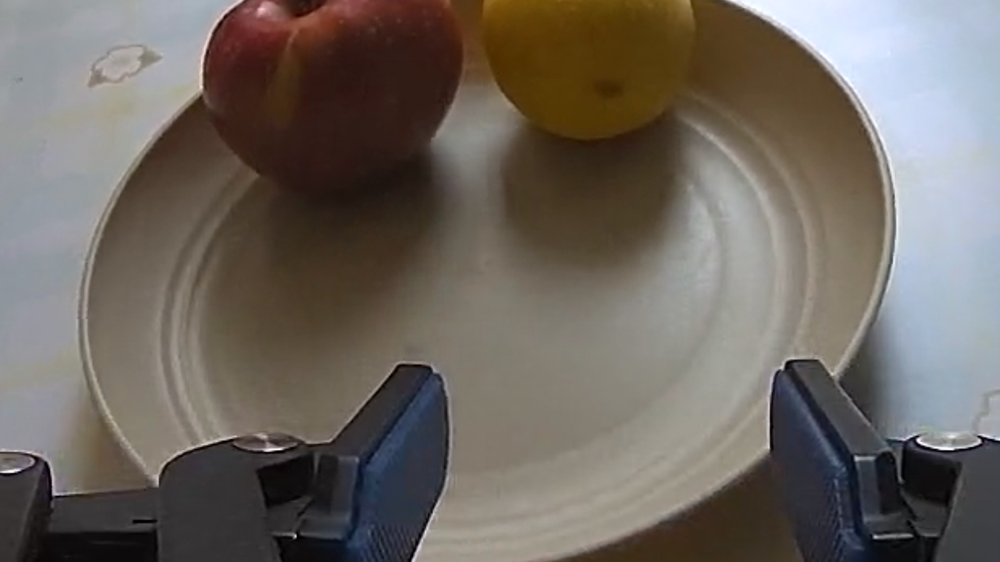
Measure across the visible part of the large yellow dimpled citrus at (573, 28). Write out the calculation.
Actual size ≈ 5.5 cm
Opposite edges: (482, 15), (691, 45)
Apparent size = √((691 - 482)² + (45 - 15)²) = 211 px
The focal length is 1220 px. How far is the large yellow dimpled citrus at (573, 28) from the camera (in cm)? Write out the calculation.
Depth = focal length · actual size / apparent size = 1220 · 5.5 / 211 = 31.8 cm
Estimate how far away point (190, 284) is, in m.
0.302
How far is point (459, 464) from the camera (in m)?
0.257
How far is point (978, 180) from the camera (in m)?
0.308
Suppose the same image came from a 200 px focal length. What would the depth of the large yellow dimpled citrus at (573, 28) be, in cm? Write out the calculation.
Depth = focal length · actual size / apparent size = 200 · 5.5 / 211 = 5.2 cm
